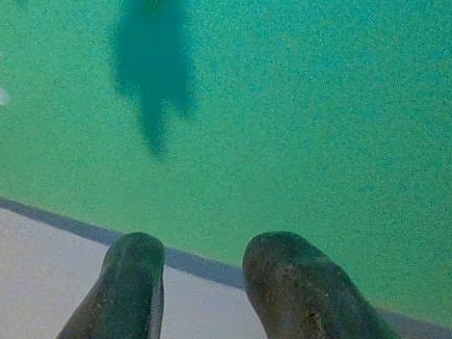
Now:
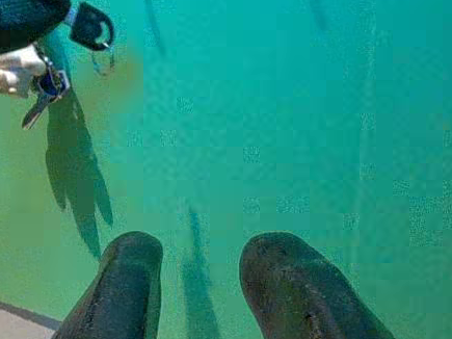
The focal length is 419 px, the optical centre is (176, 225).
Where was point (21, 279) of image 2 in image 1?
[41, 173]
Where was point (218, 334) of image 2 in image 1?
hidden
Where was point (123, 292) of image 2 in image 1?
on the gripper
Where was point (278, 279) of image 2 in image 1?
on the gripper
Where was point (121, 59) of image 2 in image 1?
out of view
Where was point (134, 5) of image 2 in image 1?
out of view
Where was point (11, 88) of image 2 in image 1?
out of view
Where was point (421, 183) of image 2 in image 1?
out of view
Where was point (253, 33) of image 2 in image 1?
out of view
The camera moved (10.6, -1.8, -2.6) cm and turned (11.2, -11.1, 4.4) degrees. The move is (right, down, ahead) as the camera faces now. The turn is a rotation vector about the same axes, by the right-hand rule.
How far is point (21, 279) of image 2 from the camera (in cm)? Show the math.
Match in image 1: (41, 173)
Lens distortion: small
With the camera's turn undone = (41, 173) rotated by (-11.2, 11.1, -4.4) degrees = (126, 263)
Disparity in x = 126 - 21 = 105 px
Pixels from centre = 126 - 176 = -50 px
Depth = (focal length * move right - pixels from centre * move ahead) / disparity = (419 * 10.6 - (-50) * (-2.6)) / 105 = (4441.4 - 130) / 105 = 4311.4 / 105 = 41.1 cm
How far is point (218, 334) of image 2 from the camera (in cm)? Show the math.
Match in image 1: hidden, so can't triangulate
Estimated depth ≈ 29.2 cm
